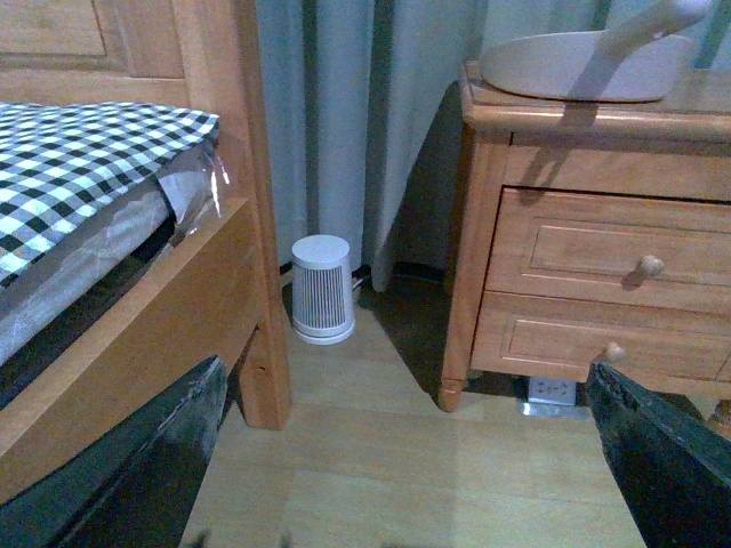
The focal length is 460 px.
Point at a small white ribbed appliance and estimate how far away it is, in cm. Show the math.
Location: (321, 289)
Endpoints: (322, 234), (324, 344)
Span in the image = sqrt((324 - 322)^2 + (344 - 234)^2) = 110 px
True span: about 22.3 cm
Depth = focal length * true span / span in the image = 460 * 22.3 / 110 = 93.3 cm
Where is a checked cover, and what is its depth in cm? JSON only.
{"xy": [80, 160], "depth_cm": 30.3}
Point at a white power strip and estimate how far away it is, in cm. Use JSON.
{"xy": [551, 392], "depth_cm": 76.1}
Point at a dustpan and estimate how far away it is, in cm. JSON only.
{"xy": [588, 63], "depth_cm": 46.0}
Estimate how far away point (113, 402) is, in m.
0.280
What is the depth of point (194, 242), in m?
0.394
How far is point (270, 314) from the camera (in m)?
0.571
